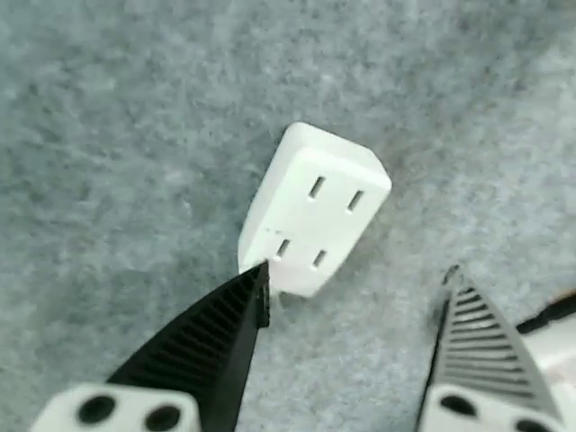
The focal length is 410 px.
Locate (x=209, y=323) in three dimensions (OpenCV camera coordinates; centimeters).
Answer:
(-2.0, 2.6, 10.1)

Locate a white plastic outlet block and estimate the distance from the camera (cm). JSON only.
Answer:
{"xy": [315, 207], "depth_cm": 10.8}

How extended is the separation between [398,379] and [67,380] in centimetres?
13.9

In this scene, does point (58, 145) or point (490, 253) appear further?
point (490, 253)

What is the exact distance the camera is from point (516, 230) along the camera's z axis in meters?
0.151

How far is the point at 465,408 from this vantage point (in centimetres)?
7.1

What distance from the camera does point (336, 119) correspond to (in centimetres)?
11.7

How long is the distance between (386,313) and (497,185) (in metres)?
0.063

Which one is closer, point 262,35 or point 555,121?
point 262,35

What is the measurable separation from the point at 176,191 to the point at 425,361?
0.133 m

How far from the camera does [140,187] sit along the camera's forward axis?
0.119 m

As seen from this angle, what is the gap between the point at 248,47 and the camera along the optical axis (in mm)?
103

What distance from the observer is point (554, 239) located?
0.512 ft

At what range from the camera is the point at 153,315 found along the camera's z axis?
0.146 meters

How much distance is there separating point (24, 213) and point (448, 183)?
131mm

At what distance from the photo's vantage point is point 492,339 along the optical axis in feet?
0.293

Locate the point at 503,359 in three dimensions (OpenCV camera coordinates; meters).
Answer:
(0.044, 0.029, 0.083)
